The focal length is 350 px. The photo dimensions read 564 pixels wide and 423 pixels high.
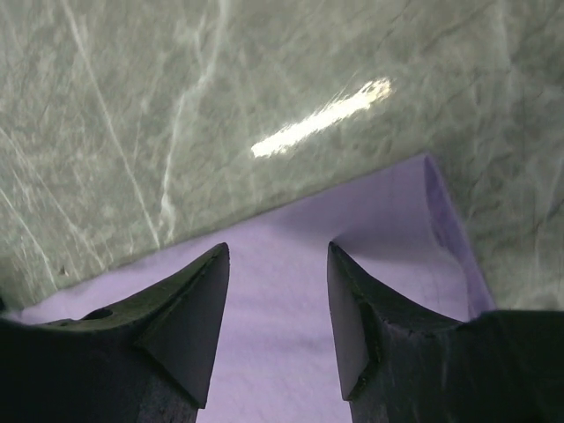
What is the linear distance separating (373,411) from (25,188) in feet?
1.32

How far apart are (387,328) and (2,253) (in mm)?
593

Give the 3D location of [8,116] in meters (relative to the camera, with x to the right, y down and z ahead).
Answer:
(-0.251, -0.083, 0.306)

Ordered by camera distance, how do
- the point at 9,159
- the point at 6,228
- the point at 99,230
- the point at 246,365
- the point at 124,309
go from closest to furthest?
1. the point at 124,309
2. the point at 246,365
3. the point at 99,230
4. the point at 9,159
5. the point at 6,228

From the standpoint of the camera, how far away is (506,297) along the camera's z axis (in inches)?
5.44

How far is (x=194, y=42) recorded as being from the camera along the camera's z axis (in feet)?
0.56

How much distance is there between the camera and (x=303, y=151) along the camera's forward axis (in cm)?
16.1

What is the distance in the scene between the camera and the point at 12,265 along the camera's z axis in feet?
1.56

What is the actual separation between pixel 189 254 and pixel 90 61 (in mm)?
138

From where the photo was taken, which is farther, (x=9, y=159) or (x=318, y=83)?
(x=9, y=159)

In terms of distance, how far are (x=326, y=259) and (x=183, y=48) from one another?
0.13 metres

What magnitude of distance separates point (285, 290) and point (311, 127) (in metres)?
0.09

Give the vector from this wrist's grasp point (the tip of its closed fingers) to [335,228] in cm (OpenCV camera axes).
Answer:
(2.7, -0.9, 1.7)

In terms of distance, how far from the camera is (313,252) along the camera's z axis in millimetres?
177

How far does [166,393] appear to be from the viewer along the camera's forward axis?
0.250 feet

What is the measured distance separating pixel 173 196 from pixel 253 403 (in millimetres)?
177

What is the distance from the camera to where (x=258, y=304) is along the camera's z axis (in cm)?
21.6

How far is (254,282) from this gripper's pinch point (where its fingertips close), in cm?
6.6

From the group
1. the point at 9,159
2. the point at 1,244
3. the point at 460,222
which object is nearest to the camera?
the point at 460,222

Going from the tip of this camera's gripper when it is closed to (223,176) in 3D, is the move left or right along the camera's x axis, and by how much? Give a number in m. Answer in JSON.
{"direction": "left", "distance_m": 0.031}

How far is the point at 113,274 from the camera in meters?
0.31

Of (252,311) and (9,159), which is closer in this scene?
(252,311)

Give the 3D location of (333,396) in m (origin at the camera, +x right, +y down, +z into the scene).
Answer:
(0.028, 0.118, 0.218)

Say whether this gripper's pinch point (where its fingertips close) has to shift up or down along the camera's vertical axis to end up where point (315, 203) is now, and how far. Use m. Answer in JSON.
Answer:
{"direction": "up", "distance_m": 0.022}

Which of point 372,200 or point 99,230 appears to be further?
point 99,230

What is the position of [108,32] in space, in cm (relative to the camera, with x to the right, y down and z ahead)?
(-10.4, -10.2, 19.7)

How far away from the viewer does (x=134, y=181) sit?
0.24 metres
